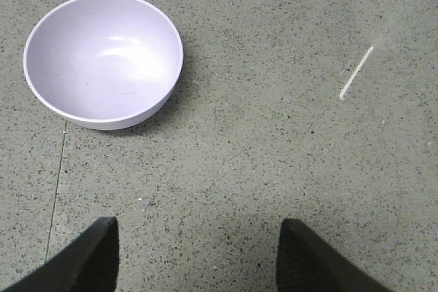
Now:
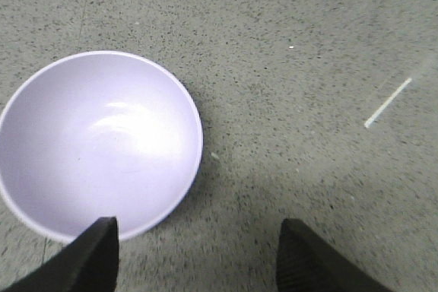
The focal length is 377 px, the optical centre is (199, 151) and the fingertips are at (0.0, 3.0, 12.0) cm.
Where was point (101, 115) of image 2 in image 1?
[107, 46]
